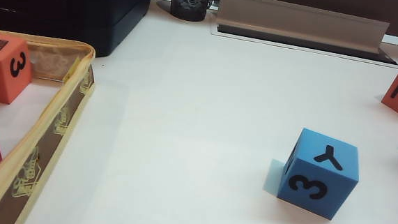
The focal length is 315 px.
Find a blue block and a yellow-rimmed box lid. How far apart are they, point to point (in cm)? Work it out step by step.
Blue block: pixel (318, 173), depth ≈ 26.0 cm
Yellow-rimmed box lid: pixel (30, 172), depth ≈ 23.6 cm
Gap across the image ≈ 22.4 cm
Depth gap = 26.0 - 23.6 = 2.4 cm
Distance = √(gap across the image² + depth gap²) = √(22.4² + 2.4²) = 22.5 cm
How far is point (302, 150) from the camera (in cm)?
27.1
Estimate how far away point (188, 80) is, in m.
0.443
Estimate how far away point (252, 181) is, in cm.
30.3
